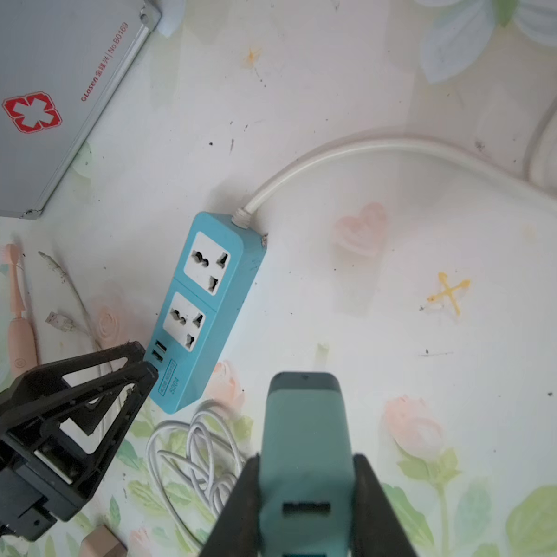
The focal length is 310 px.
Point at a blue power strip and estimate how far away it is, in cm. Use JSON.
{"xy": [205, 309], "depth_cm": 24.0}
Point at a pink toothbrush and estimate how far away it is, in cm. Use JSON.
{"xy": [20, 323], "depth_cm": 37.6}
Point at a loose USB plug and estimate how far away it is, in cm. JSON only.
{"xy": [57, 321], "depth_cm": 36.7}
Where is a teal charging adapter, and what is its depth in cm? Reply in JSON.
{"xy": [305, 423], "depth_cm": 9.5}
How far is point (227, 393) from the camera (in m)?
0.280
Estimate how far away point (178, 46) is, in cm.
26.1
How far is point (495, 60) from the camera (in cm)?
17.7
